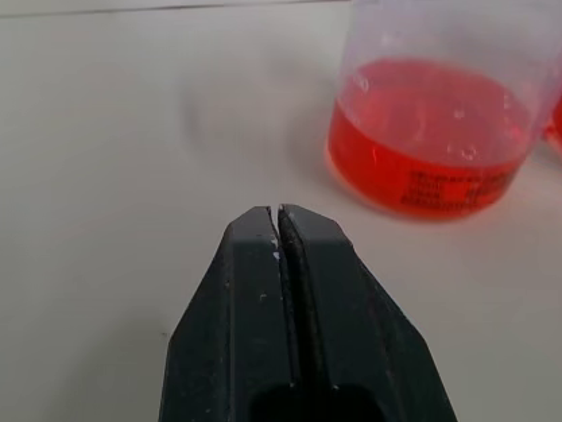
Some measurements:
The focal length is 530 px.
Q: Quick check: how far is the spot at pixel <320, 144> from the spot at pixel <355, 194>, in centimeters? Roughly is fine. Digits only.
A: 3
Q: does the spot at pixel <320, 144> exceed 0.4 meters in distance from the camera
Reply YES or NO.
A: NO
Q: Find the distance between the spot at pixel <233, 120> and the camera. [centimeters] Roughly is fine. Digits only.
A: 21
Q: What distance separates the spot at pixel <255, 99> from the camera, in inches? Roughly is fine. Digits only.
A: 8
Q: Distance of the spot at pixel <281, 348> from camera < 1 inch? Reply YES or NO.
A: NO
